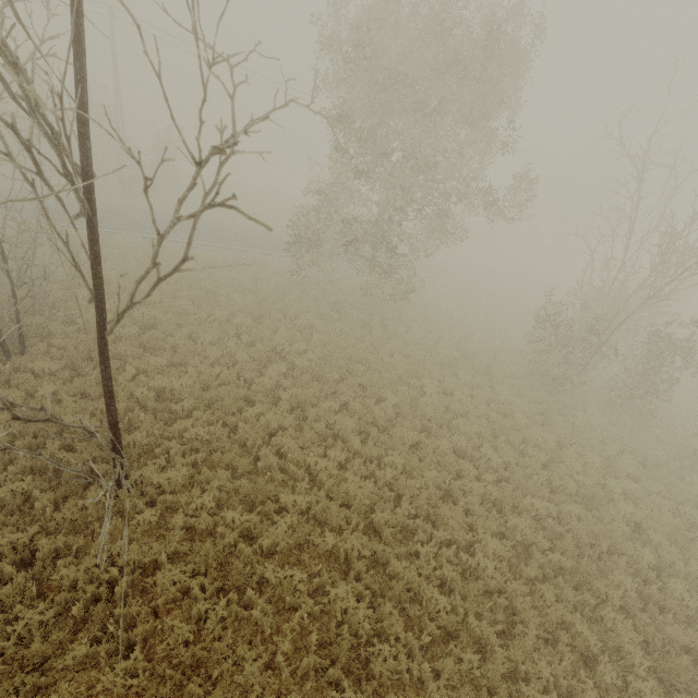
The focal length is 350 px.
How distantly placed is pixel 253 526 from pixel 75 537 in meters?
3.13

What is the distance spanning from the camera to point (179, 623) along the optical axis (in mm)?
5168

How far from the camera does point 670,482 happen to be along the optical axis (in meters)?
11.1

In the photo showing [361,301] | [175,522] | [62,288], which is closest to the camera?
[175,522]

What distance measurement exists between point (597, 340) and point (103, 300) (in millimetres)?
15551

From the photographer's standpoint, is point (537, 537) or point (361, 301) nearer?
point (537, 537)

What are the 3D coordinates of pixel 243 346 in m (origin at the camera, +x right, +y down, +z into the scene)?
(-3.65, -0.09, 12.11)

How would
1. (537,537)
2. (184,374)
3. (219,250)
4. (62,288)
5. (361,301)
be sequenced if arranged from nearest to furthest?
(537,537), (184,374), (62,288), (361,301), (219,250)

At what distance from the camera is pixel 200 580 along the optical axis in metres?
5.99

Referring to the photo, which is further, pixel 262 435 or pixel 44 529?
pixel 262 435

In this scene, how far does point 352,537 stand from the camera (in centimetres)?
695

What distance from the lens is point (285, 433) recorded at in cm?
917

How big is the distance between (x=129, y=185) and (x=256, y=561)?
106 feet

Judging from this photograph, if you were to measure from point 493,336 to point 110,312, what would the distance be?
1838 cm

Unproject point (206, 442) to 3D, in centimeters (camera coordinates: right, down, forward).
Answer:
(-350, 229, 857)

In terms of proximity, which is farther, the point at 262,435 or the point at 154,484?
the point at 262,435

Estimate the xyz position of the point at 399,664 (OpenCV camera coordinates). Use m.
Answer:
(0.83, 5.16, 5.70)

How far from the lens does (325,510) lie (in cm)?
777

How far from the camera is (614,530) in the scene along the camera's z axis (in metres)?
8.73

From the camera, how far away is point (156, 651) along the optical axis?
17.3ft

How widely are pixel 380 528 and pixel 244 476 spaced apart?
3.34 m

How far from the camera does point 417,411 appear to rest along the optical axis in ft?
38.3
